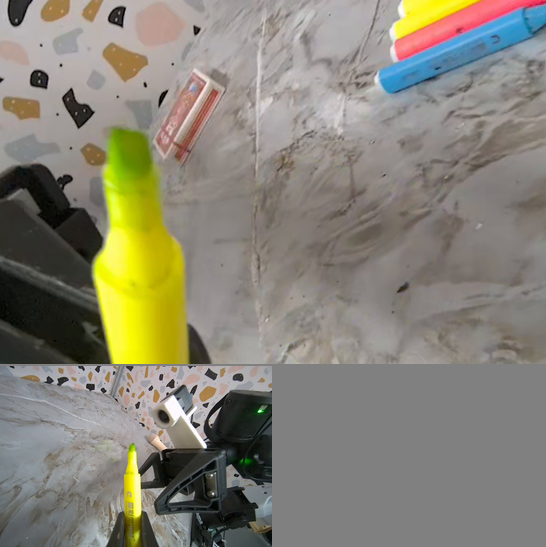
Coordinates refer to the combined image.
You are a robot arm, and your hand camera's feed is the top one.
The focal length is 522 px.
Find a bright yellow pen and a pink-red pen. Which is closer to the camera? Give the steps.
Bright yellow pen: pixel (149, 334), depth ≈ 9.4 cm
Pink-red pen: pixel (493, 13), depth ≈ 27.7 cm
Comparison: 9.4 < 27.7
Closer: bright yellow pen
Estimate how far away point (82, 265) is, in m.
0.134
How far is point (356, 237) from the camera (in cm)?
30.6
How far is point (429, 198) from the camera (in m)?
0.277
